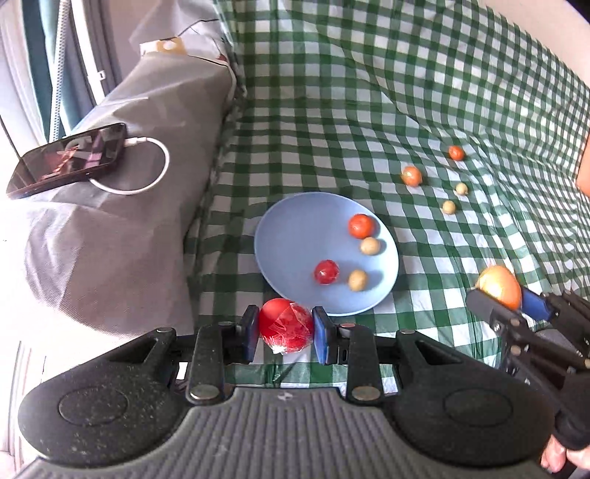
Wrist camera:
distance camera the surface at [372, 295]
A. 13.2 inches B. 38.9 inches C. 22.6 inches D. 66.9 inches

A

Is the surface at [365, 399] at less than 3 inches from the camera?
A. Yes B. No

A

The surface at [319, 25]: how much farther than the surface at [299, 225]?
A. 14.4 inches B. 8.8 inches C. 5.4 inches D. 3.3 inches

D

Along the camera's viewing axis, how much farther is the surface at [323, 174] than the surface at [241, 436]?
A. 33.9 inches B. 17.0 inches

B

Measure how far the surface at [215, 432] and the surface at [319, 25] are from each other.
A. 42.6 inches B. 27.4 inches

B

